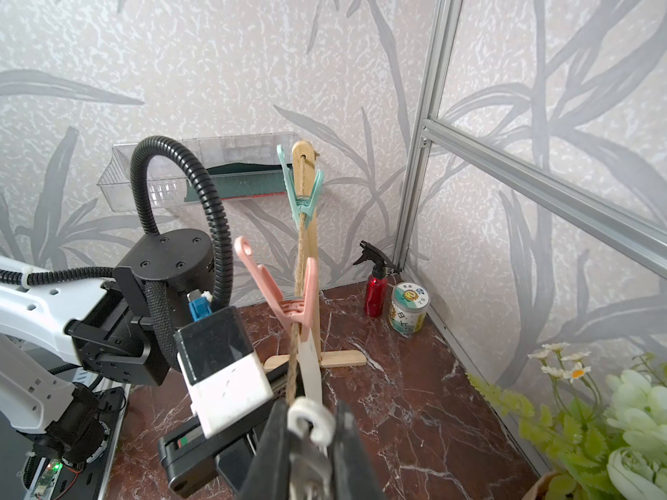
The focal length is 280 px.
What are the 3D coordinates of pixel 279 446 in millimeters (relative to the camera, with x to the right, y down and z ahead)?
(-14, 47, 71)

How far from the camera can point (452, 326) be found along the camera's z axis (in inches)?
28.47

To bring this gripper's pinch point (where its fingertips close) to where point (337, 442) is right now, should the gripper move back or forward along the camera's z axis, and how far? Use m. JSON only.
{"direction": "back", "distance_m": 0.021}

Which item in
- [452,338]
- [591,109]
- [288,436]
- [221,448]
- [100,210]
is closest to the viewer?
[288,436]

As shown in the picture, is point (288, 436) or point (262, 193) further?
point (262, 193)

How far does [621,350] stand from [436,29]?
571 millimetres

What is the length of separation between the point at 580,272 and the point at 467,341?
0.303m

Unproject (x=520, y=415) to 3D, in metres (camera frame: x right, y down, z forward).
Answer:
(0.175, 0.146, 0.283)

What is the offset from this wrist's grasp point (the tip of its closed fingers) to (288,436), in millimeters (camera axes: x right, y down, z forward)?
(-5, -2, -17)

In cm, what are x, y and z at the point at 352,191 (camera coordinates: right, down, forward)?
(4.2, -13.9, 72.1)

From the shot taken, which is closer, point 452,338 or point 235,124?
point 235,124

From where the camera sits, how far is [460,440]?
0.530 m

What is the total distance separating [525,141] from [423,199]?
283 mm

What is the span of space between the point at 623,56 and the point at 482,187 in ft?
0.783

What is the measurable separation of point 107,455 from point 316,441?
62.9 cm

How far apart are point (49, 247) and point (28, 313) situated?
52.9cm

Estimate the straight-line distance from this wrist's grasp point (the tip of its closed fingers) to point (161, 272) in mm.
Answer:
138

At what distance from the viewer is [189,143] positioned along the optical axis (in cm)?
53.8

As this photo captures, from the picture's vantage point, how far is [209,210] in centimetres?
13.2

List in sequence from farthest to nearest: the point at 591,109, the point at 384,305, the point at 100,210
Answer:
1. the point at 384,305
2. the point at 100,210
3. the point at 591,109

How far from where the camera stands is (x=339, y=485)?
6.4 cm

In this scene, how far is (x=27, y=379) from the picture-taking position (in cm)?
34.2

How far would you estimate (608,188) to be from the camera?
38.4 centimetres

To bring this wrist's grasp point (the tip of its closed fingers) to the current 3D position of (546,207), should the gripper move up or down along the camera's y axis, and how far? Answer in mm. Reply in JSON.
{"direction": "up", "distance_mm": 108}

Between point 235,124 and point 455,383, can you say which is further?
point 455,383

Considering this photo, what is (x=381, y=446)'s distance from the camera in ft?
1.681

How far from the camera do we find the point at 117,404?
20.59 inches
